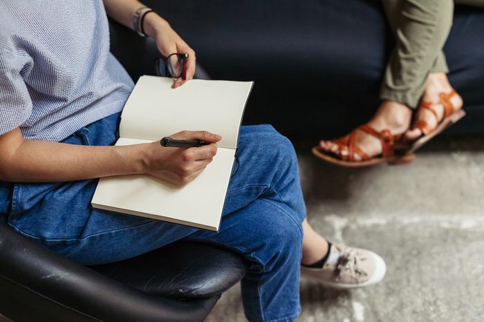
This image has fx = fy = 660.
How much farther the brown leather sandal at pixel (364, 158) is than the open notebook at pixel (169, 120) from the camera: 0.35 metres.
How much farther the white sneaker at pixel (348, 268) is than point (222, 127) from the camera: 0.28 metres.
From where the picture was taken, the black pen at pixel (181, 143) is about 1.12 metres away.
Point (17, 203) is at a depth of 1.14 metres.
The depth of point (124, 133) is 1.25 metres.
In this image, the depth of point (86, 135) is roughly 1.22 metres.
